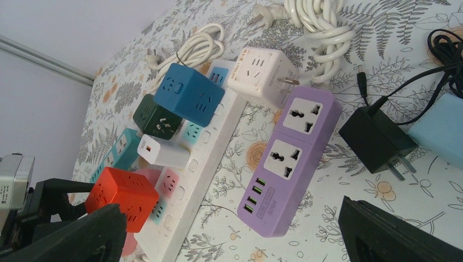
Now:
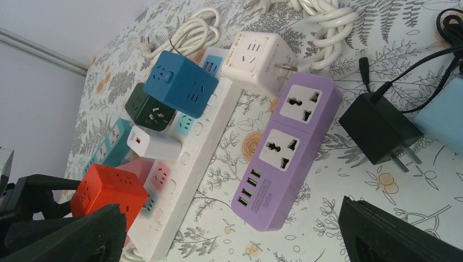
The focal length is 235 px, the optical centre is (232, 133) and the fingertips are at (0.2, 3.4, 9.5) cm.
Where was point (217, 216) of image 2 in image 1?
[223, 223]
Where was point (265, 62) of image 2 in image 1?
[269, 76]
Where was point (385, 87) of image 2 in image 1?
[382, 100]
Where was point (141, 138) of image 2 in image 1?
[151, 147]
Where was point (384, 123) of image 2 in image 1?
[380, 134]
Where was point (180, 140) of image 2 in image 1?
[188, 148]
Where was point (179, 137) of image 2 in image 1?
[187, 145]
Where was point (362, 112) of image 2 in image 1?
[360, 123]
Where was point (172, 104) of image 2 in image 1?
[181, 113]
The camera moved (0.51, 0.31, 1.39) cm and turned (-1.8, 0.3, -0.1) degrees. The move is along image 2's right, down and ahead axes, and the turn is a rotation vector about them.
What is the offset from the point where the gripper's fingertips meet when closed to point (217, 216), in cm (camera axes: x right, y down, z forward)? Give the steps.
Same point in image 1: (223, 223)
Lens distortion: small
Without the rotation = (223, 223) rotated by (1.8, -0.3, 0.1) degrees = (222, 215)
Parallax in x = 222 − 217 = 5 px, too small to triangulate
Depth by eye ≈ 28.8 cm
Right of the camera = (x − centre x) × depth ÷ focal length = (217 − 232) × 28.8 ÷ 235 = -1.8 cm
Down from the camera = (y − centre y) × depth ÷ focal length = (216 − 133) × 28.8 ÷ 235 = 10.2 cm
Offset = (right, down, depth) − fingertips = (-1.8, 10.2, 28.8) − (0.2, 3.4, 9.5) = (-2.0, 6.8, 19.3) cm
Between the fingers? no
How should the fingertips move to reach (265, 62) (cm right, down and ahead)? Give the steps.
Same point in image 1: (269, 76)
Lens distortion: small
Without the rotation = (269, 76) rotated by (1.8, -0.3, 0.1) degrees = (268, 68)
Parallax in y = 68 − 62 = 6 px, too small to triangulate
Depth by eye ≈ 23.7 cm
Right of the camera = (x − centre x) × depth ÷ focal length = (265 − 232) × 23.7 ÷ 235 = 3.3 cm
Down from the camera = (y − centre y) × depth ÷ focal length = (62 − 133) × 23.7 ÷ 235 = -7.2 cm
Offset = (right, down, depth) − fingertips = (3.3, -7.2, 23.7) − (0.2, 3.4, 9.5) = (3.1, -10.6, 14.2) cm
Between the fingers? no
